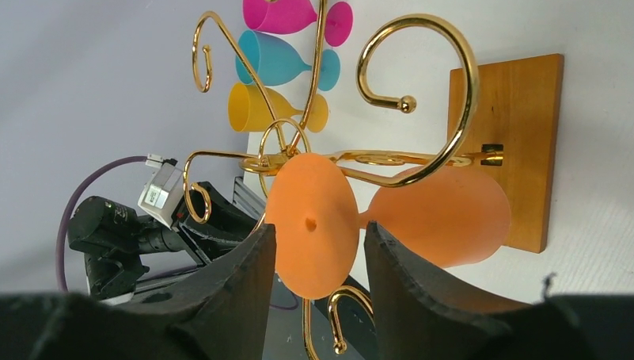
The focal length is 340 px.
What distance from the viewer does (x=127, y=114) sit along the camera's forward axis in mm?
744

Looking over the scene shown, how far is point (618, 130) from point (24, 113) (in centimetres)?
89.8

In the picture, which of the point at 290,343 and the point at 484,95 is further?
the point at 290,343

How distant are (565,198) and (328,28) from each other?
0.47 m

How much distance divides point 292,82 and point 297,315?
1.710 feet

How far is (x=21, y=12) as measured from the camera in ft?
1.93

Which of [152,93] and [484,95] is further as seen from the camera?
[152,93]

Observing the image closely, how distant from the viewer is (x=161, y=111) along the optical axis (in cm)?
78.1

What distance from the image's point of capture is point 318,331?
0.73 metres

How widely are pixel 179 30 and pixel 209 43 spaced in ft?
0.23

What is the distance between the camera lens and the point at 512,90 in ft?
1.24

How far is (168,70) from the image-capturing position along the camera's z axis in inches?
29.79

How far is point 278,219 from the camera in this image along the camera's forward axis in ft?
0.59

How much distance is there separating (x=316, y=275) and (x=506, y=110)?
0.33 m

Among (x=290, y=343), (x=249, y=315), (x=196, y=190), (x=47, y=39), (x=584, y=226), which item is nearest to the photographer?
(x=249, y=315)

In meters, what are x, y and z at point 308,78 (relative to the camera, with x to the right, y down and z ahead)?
(-0.017, -0.202, 0.689)

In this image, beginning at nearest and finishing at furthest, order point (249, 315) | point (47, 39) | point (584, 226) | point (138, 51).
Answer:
point (249, 315), point (584, 226), point (47, 39), point (138, 51)

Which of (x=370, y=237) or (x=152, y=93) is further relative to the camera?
(x=152, y=93)

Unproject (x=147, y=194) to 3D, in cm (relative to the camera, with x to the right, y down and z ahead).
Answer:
(-20.1, 1.8, 40.7)

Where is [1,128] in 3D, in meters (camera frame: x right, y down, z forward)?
(-0.576, -0.093, 0.632)

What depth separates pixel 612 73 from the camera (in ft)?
1.07

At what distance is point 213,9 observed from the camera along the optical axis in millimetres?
764

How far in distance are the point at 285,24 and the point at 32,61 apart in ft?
1.55
